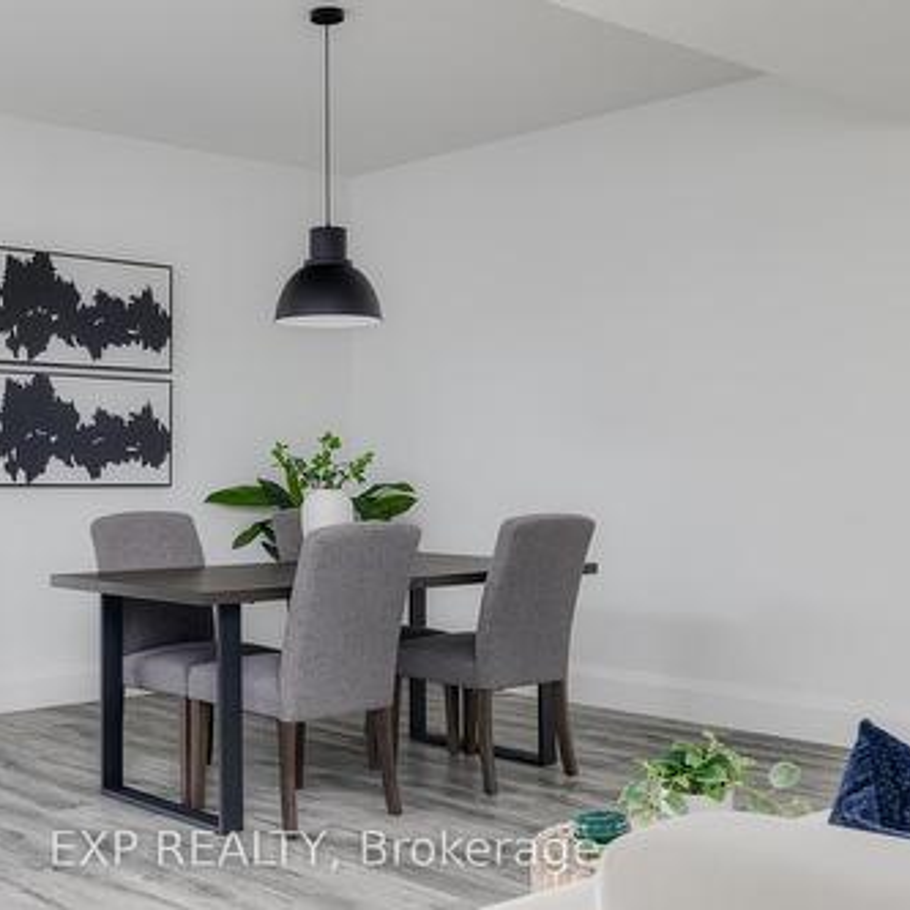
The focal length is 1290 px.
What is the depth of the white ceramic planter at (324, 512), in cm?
474.6
